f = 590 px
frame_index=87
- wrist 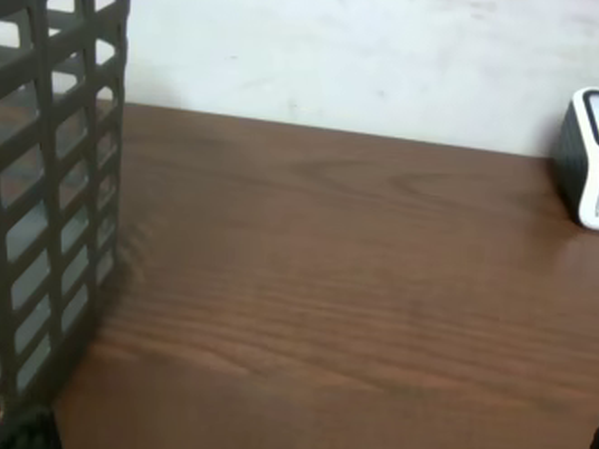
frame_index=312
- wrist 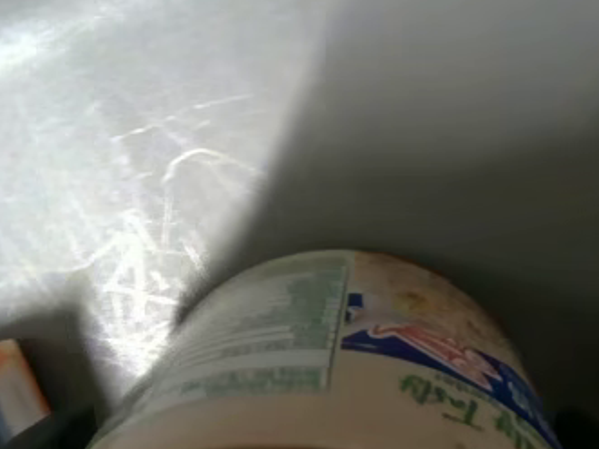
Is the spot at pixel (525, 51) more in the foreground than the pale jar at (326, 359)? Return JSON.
{"answer": false}
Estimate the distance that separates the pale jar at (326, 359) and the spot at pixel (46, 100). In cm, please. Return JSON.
{"answer_cm": 7.4}
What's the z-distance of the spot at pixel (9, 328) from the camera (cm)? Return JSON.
{"answer_cm": 12.2}
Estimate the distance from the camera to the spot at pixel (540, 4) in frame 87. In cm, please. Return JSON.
{"answer_cm": 52.8}
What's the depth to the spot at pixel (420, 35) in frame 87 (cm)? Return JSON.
{"answer_cm": 55.7}
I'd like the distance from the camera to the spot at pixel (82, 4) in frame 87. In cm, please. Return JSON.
{"answer_cm": 22.4}
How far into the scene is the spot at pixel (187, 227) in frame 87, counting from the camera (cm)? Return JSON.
{"answer_cm": 44.7}
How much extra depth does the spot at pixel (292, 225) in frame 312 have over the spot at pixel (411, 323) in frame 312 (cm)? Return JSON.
{"answer_cm": 2.6}
